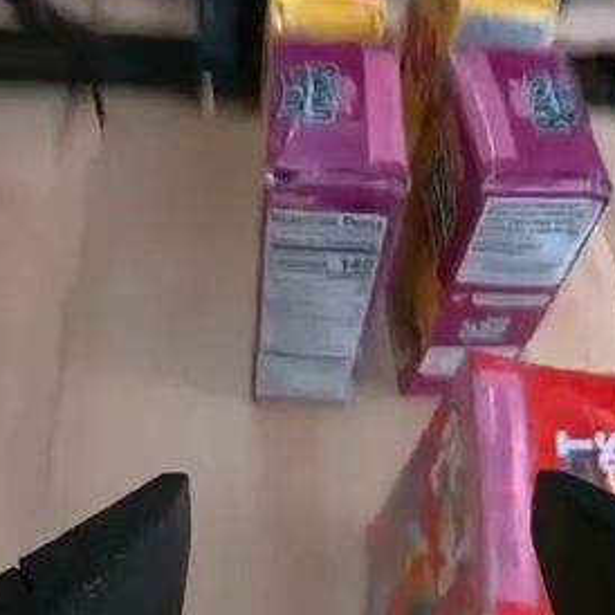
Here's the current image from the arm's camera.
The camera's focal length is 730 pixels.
End to end, the magenta-pink cardboard Raisin Bran box at pixel [335, 194] spans about 5.2 inches.
For the magenta-pink cardboard Raisin Bran box at pixel [335, 194], the width is 1.6 inches.
